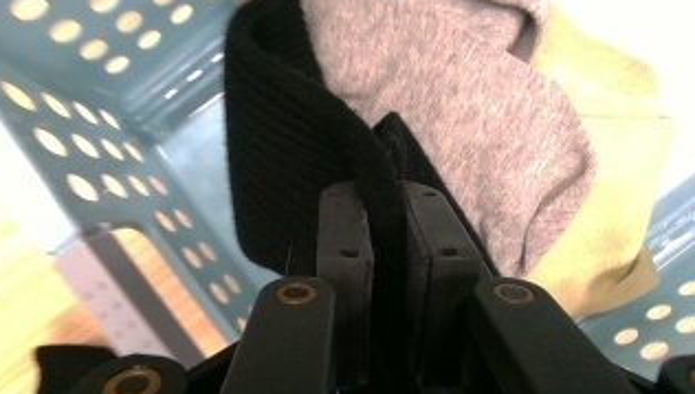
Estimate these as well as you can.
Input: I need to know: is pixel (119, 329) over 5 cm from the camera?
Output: Yep
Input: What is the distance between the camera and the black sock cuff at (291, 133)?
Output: Approximately 13.2 cm
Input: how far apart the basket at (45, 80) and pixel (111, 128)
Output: Approximately 2.7 cm
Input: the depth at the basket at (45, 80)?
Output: Approximately 15.0 cm
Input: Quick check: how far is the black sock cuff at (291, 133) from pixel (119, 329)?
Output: Approximately 6.7 cm
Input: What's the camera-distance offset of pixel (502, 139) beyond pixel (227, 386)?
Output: Approximately 10.7 cm
